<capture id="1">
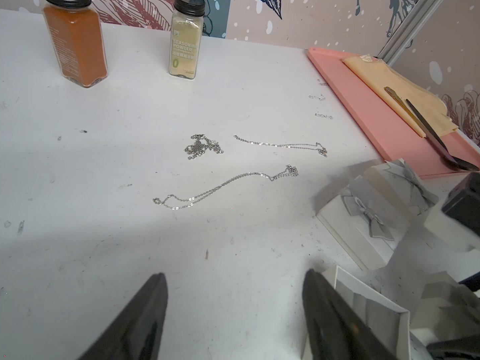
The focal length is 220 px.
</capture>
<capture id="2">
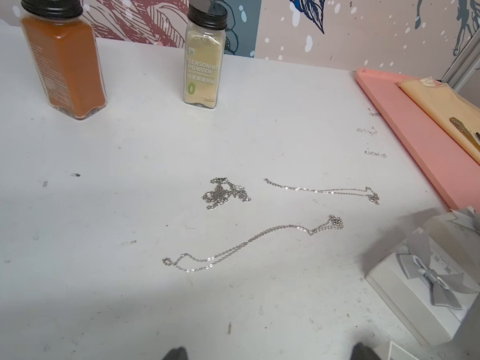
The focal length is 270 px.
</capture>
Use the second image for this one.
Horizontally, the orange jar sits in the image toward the left.
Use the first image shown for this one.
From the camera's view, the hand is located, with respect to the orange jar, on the right.
